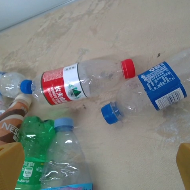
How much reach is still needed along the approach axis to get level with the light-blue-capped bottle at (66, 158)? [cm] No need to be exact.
Around 9 centimetres to go.
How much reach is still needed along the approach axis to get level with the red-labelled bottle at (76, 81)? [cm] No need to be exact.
Around 16 centimetres to go.
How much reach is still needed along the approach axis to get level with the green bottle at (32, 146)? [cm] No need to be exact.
Around 11 centimetres to go.
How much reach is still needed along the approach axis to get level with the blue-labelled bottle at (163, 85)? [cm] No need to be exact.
Around 11 centimetres to go.
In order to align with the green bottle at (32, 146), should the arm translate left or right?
Left, judging by the image.
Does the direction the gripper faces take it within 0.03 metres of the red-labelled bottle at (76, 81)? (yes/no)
no
